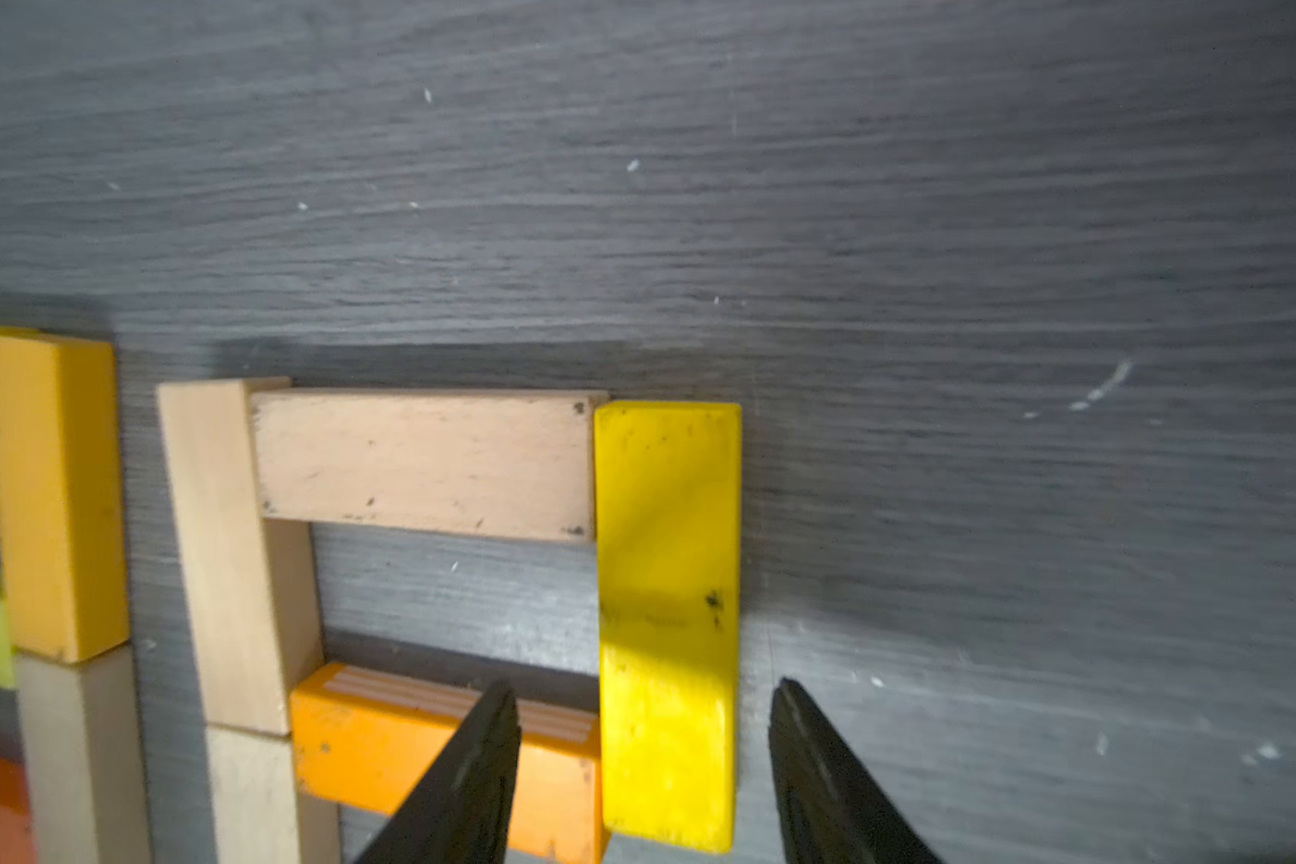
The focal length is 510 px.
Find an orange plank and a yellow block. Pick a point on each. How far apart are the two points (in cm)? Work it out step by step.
Orange plank: at (374, 723), depth ≈ 12.8 cm
Yellow block: at (667, 449), depth ≈ 9.8 cm
Difference in the image plane ≈ 9.9 cm
Depth difference = 12.8 - 9.8 = 3.0 cm
Distance = √(difference in the image plane² + depth difference²) = √(9.9² + 3.0²) = 10.3 cm
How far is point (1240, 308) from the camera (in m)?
0.088
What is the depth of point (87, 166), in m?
0.149
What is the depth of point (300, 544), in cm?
13.8
